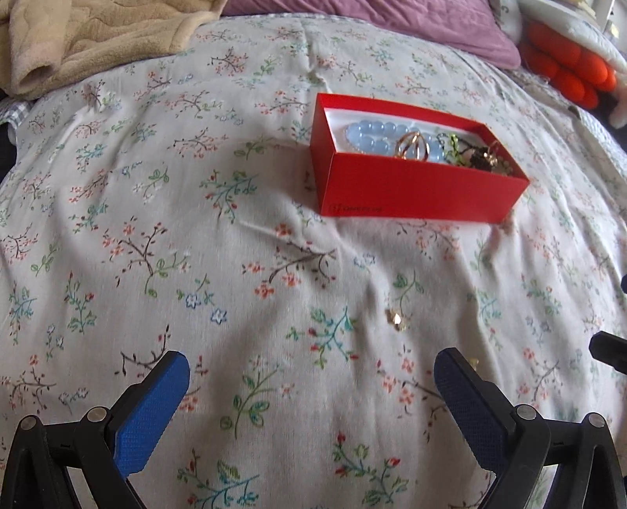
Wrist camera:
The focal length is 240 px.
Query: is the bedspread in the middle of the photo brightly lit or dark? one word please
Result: bright
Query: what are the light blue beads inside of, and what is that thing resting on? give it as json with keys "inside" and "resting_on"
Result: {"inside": "open box", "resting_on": "floral bedspread"}
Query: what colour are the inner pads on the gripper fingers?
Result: blue
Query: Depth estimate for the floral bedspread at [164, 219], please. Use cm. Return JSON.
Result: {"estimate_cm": 19.1}
